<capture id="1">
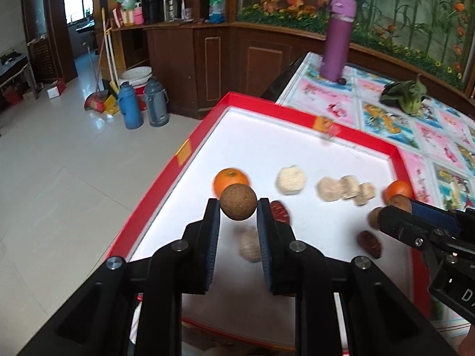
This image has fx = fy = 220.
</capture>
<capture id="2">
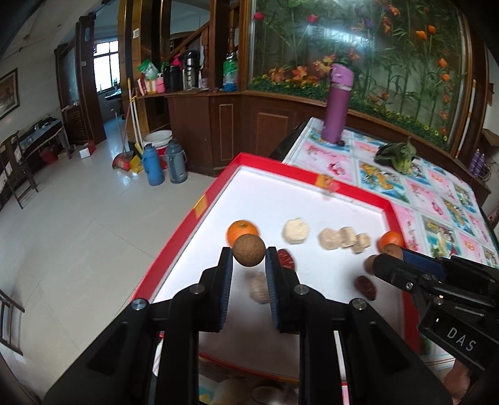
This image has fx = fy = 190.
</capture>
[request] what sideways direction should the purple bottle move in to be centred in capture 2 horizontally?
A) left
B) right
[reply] A
